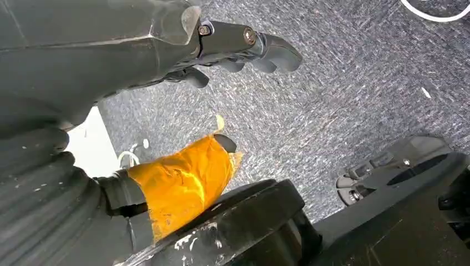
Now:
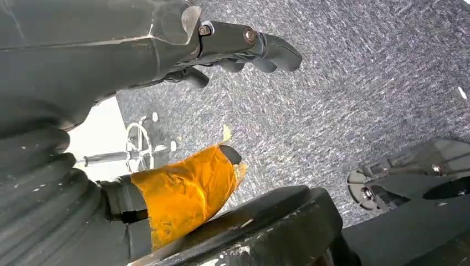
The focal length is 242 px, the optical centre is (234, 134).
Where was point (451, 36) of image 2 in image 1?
[408, 43]
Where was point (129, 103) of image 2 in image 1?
[120, 133]
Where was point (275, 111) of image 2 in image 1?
[261, 126]
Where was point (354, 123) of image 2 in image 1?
[335, 130]
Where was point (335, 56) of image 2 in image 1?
[310, 70]
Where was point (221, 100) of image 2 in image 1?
[209, 120]
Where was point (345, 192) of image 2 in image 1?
[336, 197]
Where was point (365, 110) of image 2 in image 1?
[344, 117]
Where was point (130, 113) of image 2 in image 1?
[121, 142]
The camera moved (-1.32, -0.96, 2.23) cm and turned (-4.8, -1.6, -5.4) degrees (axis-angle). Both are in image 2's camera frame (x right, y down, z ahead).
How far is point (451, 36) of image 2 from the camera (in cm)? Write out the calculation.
In image 1: (408, 43)
Lens distortion: small
Without the rotation = (408, 43) rotated by (4.8, 1.6, 5.4) degrees = (434, 35)
Shift in x = 434 − 451 = -17 px
Pixels from centre = 434 − 234 = 200 px
Depth = (focal length × move right − pixels from centre × move ahead) / shift = (242 × (-1.32) − 200 × 2.23) / (-17) = (-319.44 − 446) / (-17) = -765.44 / (-17) = 45.0 cm
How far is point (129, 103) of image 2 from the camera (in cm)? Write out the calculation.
In image 1: (120, 133)
Lens distortion: small
Without the rotation = (120, 133) rotated by (4.8, 1.6, 5.4) degrees = (129, 102)
Shift in y = 102 − 103 = -1 px, too small to triangulate
Depth ≈ 128.3 cm
